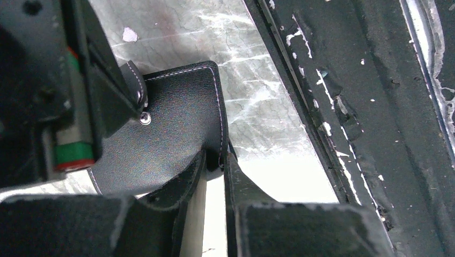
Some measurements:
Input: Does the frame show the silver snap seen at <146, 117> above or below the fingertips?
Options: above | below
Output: above
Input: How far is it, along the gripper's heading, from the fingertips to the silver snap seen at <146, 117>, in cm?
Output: 1.5 centimetres
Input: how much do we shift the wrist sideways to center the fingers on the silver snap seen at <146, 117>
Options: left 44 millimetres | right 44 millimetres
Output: left 44 millimetres
